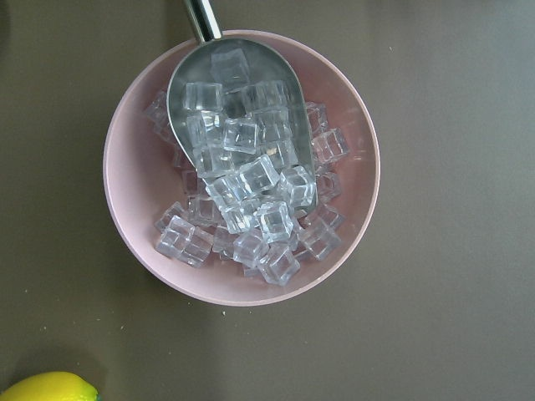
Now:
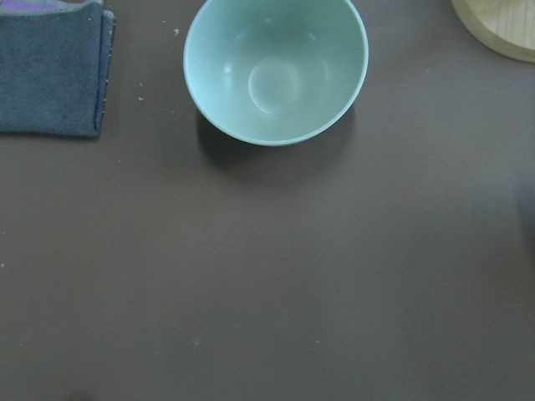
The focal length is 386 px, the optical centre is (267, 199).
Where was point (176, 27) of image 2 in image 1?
out of view
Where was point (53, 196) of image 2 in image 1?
out of view
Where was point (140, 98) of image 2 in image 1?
out of view
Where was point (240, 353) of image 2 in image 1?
out of view
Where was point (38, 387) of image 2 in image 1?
out of view
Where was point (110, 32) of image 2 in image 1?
out of view
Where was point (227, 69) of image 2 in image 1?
out of view
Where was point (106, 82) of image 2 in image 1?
out of view
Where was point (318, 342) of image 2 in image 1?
out of view
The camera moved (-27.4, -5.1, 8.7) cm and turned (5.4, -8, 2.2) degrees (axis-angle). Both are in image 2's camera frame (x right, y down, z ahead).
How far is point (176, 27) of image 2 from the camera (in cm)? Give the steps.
Match in image 1: out of view, so can't triangulate
Depth ≈ 35.3 cm
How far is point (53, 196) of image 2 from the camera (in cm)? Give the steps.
Match in image 1: out of view, so can't triangulate
Depth ≈ 35.0 cm
